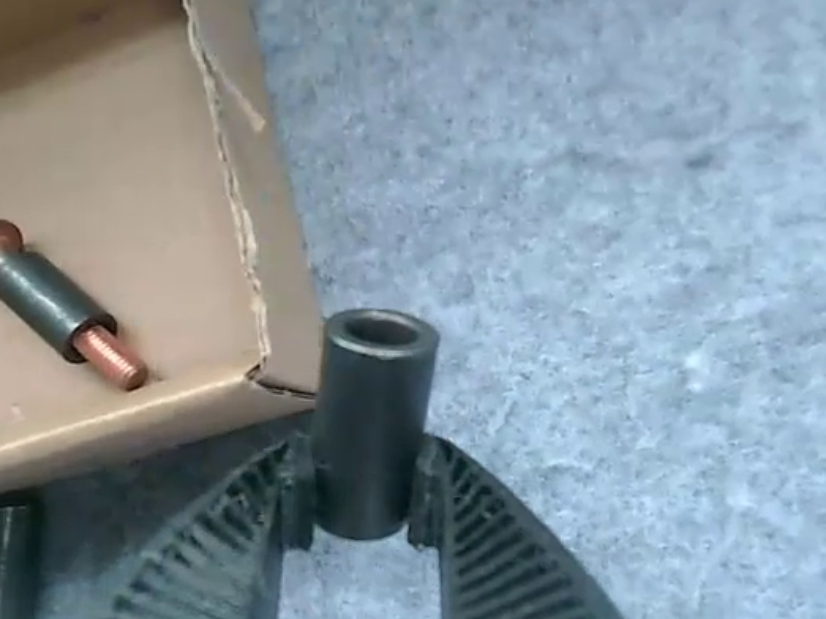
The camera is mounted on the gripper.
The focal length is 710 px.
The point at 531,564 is 9cm above the table.
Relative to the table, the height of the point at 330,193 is 0cm.
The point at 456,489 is 8cm above the table.
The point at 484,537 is 8cm above the table.
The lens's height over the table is 19cm.
